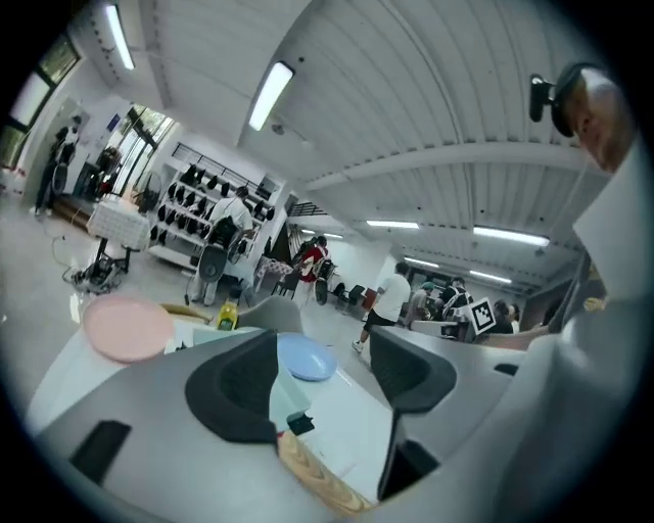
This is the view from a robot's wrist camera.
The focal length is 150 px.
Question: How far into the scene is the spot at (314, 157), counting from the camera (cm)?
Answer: 277.9 cm or so.

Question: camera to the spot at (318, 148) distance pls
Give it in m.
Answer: About 2.444 m from the camera.

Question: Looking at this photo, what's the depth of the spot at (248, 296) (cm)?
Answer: 294.8 cm, roughly.

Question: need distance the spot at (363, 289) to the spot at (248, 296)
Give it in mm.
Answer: Looks like 3831 mm.

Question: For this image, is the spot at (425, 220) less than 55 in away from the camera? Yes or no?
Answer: no

